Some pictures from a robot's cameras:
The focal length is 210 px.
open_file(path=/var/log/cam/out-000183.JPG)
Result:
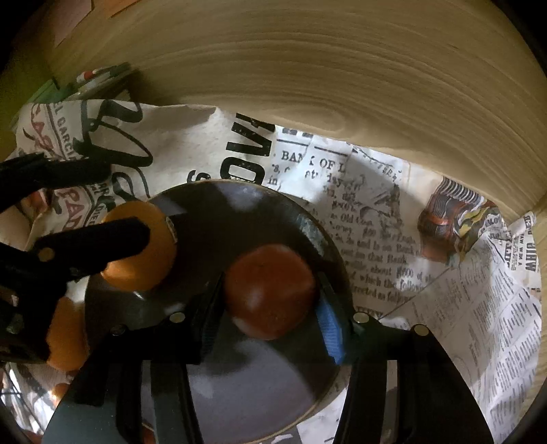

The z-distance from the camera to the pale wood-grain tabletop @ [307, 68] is 0.130 m.
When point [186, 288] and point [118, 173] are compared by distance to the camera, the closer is point [186, 288].
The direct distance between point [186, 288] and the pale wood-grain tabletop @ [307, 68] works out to 0.190 m.
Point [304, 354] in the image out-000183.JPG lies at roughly 0.105 m from the camera.
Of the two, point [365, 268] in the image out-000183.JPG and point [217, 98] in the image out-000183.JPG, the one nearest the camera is point [365, 268] in the image out-000183.JPG.
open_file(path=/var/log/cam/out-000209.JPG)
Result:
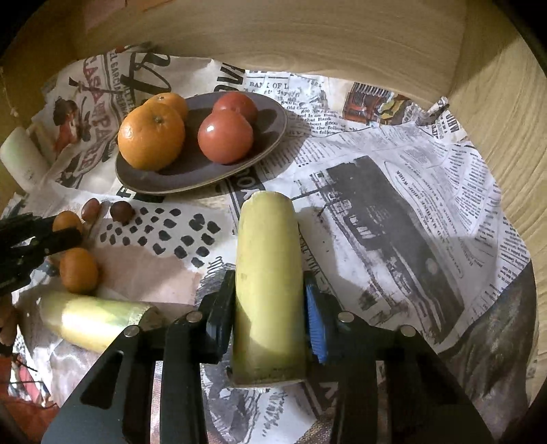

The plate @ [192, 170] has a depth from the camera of 0.183 m.
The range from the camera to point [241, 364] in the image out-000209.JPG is 0.075 m.
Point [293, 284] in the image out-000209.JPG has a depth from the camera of 0.097 m.
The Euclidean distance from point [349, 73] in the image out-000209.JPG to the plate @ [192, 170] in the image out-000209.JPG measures 0.267 m.
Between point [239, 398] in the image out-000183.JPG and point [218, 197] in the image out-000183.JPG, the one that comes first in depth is point [239, 398] in the image out-000183.JPG.
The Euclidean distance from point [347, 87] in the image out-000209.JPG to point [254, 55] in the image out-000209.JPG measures 0.152 m.
